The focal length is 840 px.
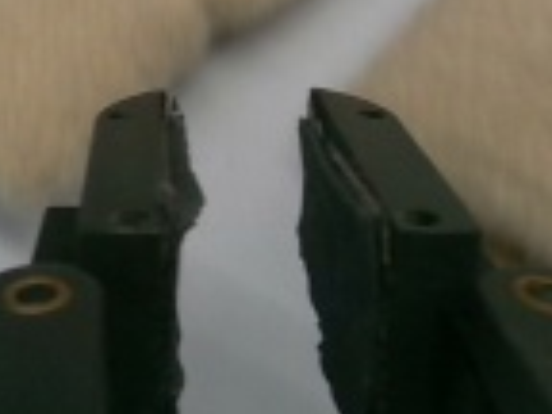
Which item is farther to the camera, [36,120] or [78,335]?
[36,120]

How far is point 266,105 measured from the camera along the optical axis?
0.162 metres

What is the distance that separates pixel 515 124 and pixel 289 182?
4.1 centimetres

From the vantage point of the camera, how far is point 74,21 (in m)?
0.143

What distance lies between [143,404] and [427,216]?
3.1cm

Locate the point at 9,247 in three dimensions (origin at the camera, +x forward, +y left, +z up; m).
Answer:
(0.148, 0.048, -0.007)

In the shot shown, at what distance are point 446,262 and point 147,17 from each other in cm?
8.8

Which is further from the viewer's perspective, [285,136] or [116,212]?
[285,136]

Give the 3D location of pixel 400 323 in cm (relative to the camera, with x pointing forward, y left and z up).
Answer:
(7.8, -1.1, -1.0)

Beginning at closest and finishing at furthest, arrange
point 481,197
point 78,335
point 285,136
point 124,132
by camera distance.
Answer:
point 78,335
point 124,132
point 481,197
point 285,136

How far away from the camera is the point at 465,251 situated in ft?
0.252

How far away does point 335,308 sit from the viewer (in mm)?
89

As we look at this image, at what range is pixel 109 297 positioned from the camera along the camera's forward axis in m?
0.076

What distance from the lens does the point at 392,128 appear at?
9.4cm

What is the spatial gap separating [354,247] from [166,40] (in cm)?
7.8

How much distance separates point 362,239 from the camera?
8.0 cm

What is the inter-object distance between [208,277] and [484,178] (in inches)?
1.91

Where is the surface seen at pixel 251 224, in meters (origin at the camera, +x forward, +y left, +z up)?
(0.152, 0.005, -0.003)

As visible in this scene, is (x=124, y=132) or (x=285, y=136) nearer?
(x=124, y=132)

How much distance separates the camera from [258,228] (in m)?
0.151

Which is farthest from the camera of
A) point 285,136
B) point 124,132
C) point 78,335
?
point 285,136

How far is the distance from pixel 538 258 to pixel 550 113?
2.3cm

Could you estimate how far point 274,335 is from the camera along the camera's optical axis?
0.143 meters
